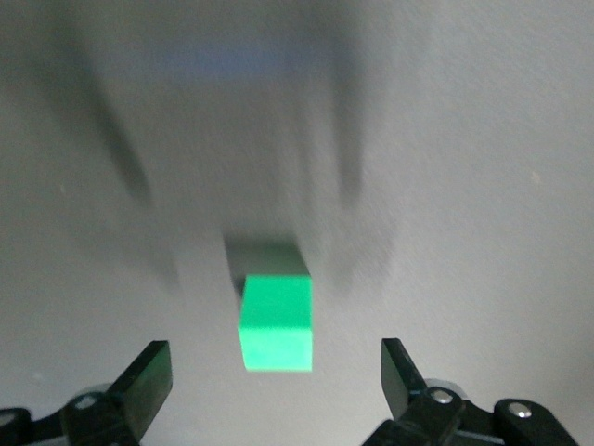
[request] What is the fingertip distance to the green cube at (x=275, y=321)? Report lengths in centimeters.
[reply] 1.9
